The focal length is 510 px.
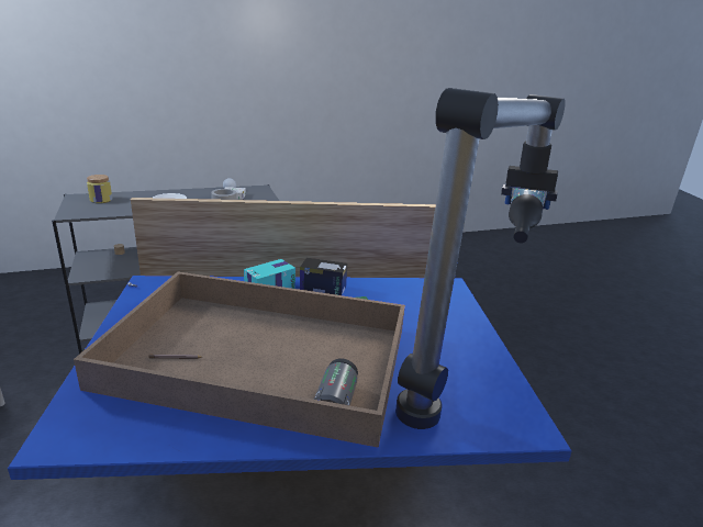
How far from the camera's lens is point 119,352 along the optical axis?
3.629 ft

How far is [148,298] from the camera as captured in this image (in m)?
1.202

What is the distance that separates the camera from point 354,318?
4.183 ft

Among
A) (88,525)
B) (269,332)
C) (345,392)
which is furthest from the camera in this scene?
(88,525)

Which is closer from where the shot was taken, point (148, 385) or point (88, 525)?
point (148, 385)

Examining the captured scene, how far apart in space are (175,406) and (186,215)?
686 mm

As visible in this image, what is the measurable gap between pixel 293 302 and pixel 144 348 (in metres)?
0.364

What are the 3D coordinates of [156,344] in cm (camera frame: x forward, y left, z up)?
(115.9, 44.5, -18.4)

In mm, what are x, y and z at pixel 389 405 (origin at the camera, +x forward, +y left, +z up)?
(1020, -76, -286)

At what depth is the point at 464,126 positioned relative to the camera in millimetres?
751

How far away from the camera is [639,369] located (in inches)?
99.44

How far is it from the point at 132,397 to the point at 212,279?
396 millimetres

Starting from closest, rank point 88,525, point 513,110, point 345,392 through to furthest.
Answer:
point 513,110 → point 345,392 → point 88,525

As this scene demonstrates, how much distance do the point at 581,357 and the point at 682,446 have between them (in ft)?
2.027

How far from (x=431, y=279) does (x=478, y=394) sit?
13.68 inches

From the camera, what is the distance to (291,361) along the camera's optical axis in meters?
1.128

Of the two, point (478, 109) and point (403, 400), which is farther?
point (403, 400)

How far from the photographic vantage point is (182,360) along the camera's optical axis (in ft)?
3.640

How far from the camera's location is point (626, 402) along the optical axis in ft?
7.511

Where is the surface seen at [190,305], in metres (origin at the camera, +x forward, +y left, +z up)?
(1.320, 0.418, -0.110)

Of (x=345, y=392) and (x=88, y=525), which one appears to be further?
(x=88, y=525)

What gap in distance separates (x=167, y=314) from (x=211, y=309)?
0.351ft

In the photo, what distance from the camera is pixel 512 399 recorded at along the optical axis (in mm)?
1060
